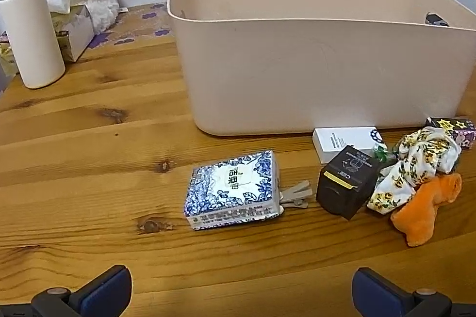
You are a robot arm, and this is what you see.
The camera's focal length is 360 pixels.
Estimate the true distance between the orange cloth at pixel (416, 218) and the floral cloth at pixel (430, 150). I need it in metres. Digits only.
0.048
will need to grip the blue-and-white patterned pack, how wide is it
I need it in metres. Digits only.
0.065
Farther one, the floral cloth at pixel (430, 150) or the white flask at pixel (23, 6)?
white flask
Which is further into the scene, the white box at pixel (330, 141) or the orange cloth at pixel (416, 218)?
white box
